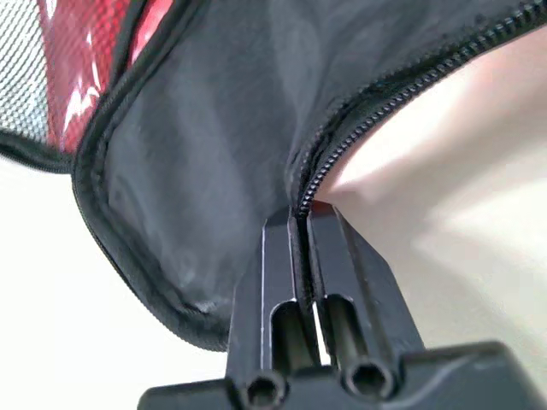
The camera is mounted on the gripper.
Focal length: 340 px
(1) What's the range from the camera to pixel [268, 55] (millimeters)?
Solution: 116 mm
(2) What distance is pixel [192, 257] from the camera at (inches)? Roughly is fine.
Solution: 5 in
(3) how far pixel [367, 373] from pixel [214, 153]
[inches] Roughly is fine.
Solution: 4 in
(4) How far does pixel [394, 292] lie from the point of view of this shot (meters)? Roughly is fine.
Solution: 0.06 m
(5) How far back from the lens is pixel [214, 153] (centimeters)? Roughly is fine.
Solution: 12 cm
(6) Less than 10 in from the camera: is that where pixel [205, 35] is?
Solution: Yes
